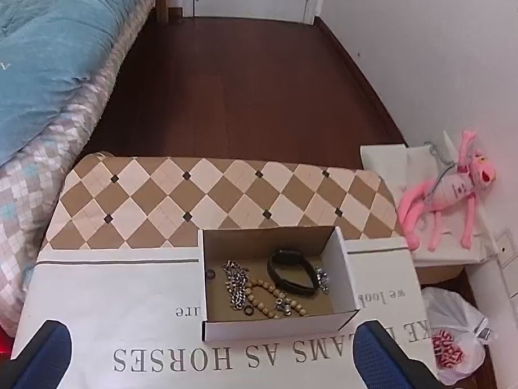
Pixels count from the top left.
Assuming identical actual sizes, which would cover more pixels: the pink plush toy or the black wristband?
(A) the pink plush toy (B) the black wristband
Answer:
(B) the black wristband
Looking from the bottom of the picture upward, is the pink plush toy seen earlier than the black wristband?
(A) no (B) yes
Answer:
(A) no
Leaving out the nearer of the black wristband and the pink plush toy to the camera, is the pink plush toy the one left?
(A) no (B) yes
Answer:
(B) yes
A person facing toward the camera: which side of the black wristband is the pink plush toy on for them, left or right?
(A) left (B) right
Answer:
(A) left
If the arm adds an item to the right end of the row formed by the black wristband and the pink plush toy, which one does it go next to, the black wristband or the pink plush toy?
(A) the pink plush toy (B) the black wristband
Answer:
(A) the pink plush toy
